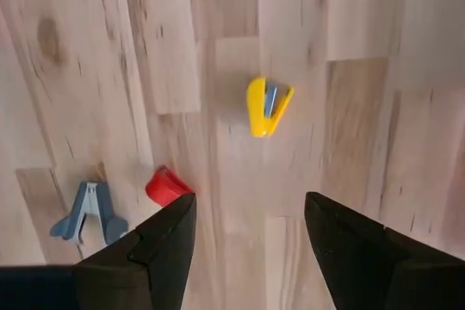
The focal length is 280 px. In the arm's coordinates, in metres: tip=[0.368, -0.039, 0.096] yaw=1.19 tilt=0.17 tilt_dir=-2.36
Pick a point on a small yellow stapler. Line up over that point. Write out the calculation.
Small yellow stapler: pixel (268, 106)
Spot straight below the gripper: (262, 139)
Gap right in the image ≈ 0.003 m
Gap up in the image ≈ 0.027 m
Image right, in the arm's axes = (cos(yaw), sin(yaw)) = (cos(1.19), sin(1.19)) = (0.372, 0.928)
Image up, in the arm's axes = (-sin(yaw), cos(yaw)) = (-0.928, 0.372)
Move = gap right * image right + gap up * image up = 0.003 * (0.372, 0.928) + 0.027 * (-0.928, 0.372) = (-0.024, 0.013) m
Target = tip + move = (0.368, -0.039) + (-0.024, 0.013) = (0.344, -0.026) m
Distance to move = sqrt((-0.024)^2 + 0.013^2) = 0.027 m
Lined up to begin with (within 0.02 m)? 0.027 >= 0.02, so no
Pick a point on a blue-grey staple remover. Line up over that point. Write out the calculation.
Blue-grey staple remover: pixel (106, 205)
Spot straight below the gripper: (262, 139)
Gap right in the image ≈ -0.131 m
Gap up in the image ≈ -0.061 m
Image right, in the arm's axes = (cos(yaw), sin(yaw)) = (cos(1.19), sin(1.19)) = (0.372, 0.928)
Image up, in the arm's axes = (-sin(yaw), cos(yaw)) = (-0.928, 0.372)
Move = gap right * image right + gap up * image up = -0.131 * (0.372, 0.928) + (-0.061) * (-0.928, 0.372) = (0.008, -0.144) m
Target = tip + move = (0.368, -0.039) + (0.008, -0.144) = (0.376, -0.183) m
Distance to move = sqrt(0.008^2 + (-0.144)^2) = 0.144 m
Lined up to begin with (within 0.02 m)? 0.144 >= 0.02, so no
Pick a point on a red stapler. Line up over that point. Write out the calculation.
Red stapler: pixel (167, 184)
Spot straight below the gripper: (262, 139)
Gap right in the image ≈ -0.071 m
Gap up in the image ≈ -0.035 m
Image right, in the arm's axes = (cos(yaw), sin(yaw)) = (cos(1.19), sin(1.19)) = (0.372, 0.928)
Image up, in the arm's axes = (-sin(yaw), cos(yaw)) = (-0.928, 0.372)
Move = gap right * image right + gap up * image up = -0.071 * (0.372, 0.928) + (-0.035) * (-0.928, 0.372) = (0.006, -0.079) m
Target = tip + move = (0.368, -0.039) + (0.006, -0.079) = (0.374, -0.118) m
Distance to move = sqrt(0.006^2 + (-0.079)^2) = 0.079 m
Lined up to begin with (within 0.02 m)? 0.079 >= 0.02, so no
